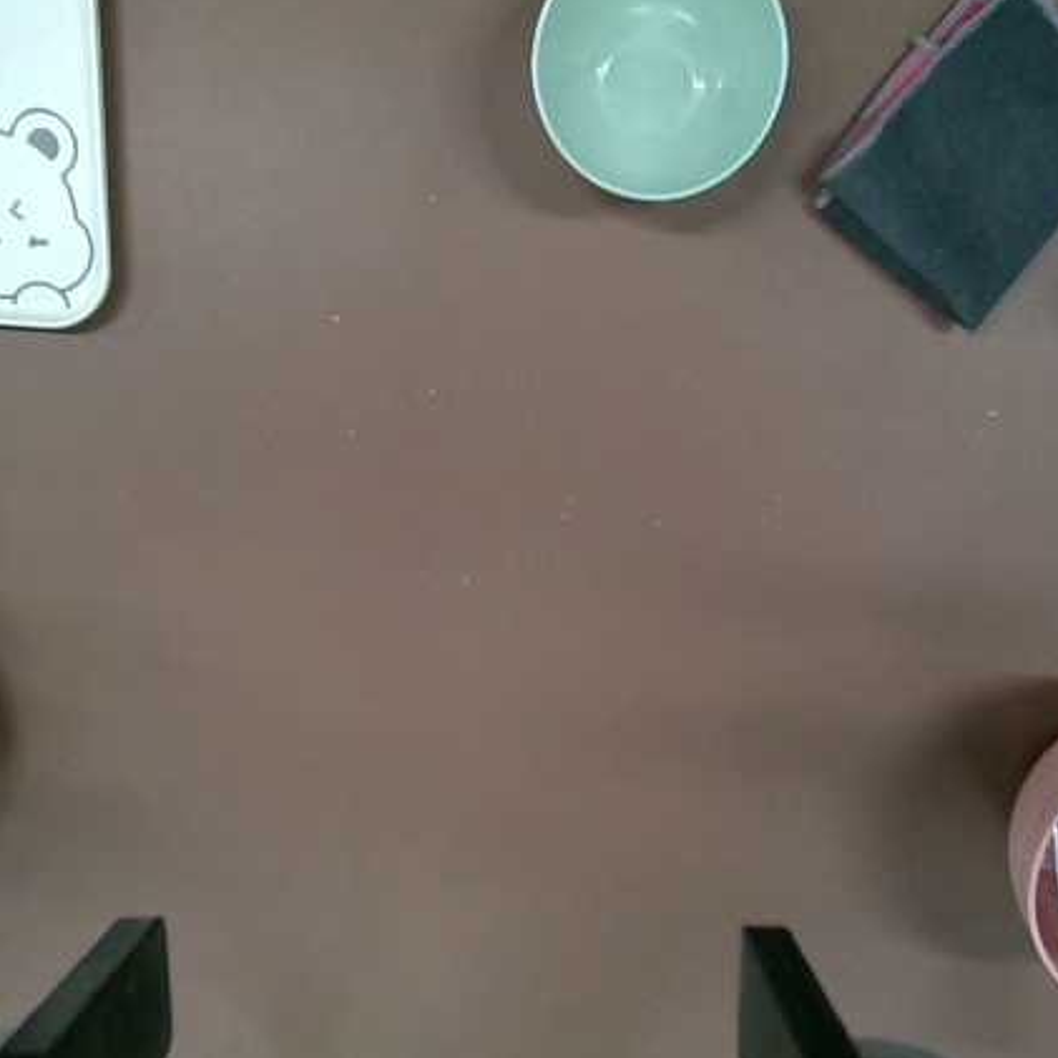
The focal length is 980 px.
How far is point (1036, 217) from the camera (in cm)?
50.9
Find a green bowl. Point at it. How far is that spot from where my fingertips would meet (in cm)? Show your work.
Where the fingertips would meet: pixel (462, 948), depth ≈ 16.4 cm
Green bowl: pixel (657, 81), depth ≈ 49.3 cm
Ahead = object depth - fingertip depth = 49.3 - 16.4 = 32.9 cm
Right of the fingertips ≈ 7.7 cm
Down from the fingertips ≈ -32.1 cm
Straight-line distance = √(ahead² + right² + down²) = √(32.9² + 7.7² + (-32.1)²) = 46.6 cm
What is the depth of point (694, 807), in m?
0.62
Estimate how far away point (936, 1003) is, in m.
0.66
